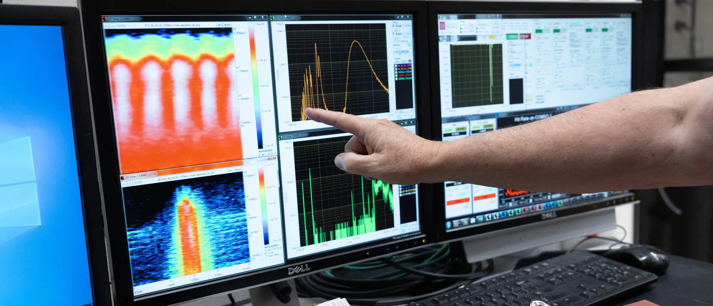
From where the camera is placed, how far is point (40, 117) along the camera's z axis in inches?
21.6

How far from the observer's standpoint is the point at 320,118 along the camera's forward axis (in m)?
0.73

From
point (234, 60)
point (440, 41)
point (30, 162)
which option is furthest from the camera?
point (440, 41)

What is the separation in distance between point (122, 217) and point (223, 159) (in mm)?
169

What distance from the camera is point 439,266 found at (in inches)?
42.8

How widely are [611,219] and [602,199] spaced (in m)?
0.10

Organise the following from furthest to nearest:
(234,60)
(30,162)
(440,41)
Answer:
(440,41), (234,60), (30,162)

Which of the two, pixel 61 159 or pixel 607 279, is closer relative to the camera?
pixel 61 159

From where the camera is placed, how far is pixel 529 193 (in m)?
1.04

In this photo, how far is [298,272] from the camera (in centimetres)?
83

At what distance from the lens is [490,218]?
1018 millimetres

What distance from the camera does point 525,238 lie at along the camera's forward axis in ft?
3.57

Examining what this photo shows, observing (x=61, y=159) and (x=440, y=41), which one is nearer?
(x=61, y=159)

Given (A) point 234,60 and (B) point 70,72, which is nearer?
(B) point 70,72

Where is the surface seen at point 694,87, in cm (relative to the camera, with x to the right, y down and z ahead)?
(45, -9, 63)

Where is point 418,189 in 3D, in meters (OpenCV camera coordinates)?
(0.12, 0.07, 0.93)

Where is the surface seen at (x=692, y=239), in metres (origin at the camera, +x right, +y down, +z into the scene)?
(1.34, 0.35, 1.90)

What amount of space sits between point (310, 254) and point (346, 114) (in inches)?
10.6

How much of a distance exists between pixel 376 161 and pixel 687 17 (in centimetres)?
179

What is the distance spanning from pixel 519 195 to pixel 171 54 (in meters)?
0.75

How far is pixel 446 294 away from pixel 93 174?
0.59 m

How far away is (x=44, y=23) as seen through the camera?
54 cm

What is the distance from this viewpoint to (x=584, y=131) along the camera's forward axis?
2.15ft
